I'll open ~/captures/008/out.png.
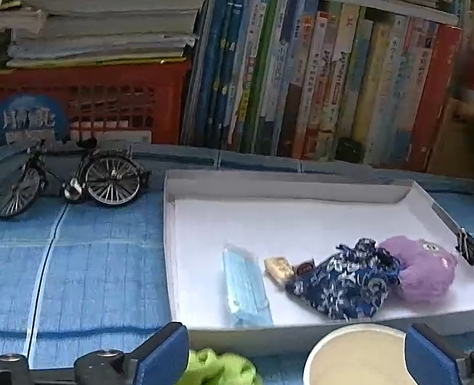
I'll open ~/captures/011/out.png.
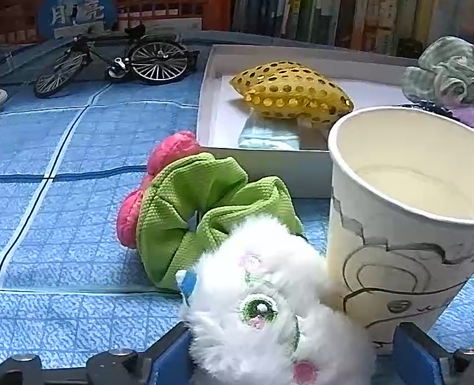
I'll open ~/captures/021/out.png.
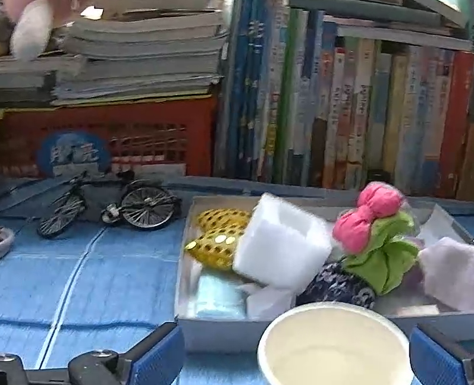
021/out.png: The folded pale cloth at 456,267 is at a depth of 35 centimeters.
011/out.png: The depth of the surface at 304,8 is 53 centimeters.
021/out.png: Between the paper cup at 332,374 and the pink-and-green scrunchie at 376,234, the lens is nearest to the paper cup.
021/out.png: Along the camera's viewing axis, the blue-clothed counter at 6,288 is 38 centimeters out.
